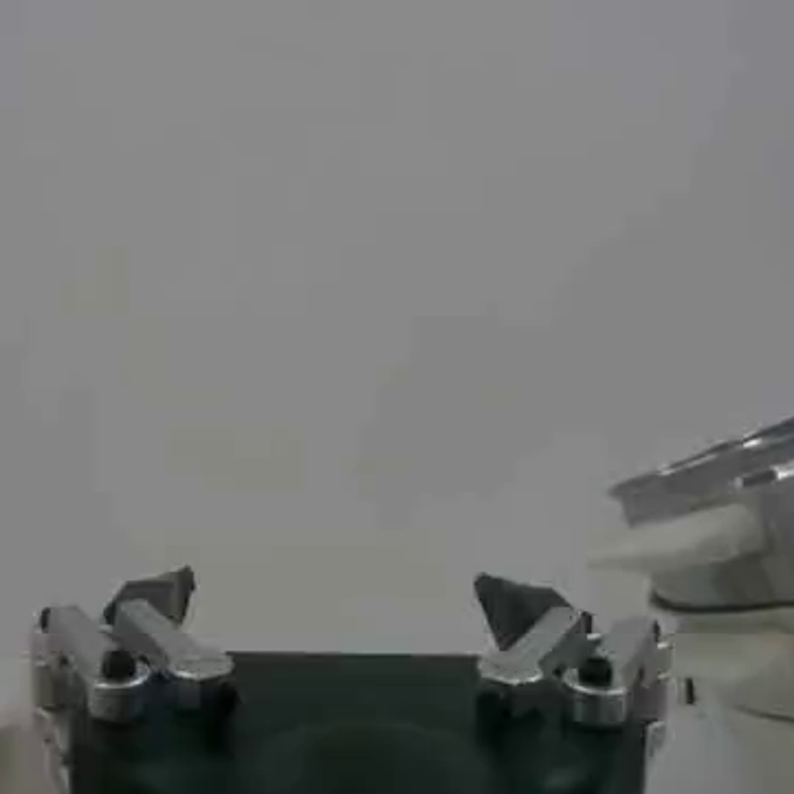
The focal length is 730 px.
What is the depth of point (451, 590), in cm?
68.4
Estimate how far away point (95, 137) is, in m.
0.725
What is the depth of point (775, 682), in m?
0.353
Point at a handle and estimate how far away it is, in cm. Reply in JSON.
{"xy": [709, 537], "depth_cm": 35.2}
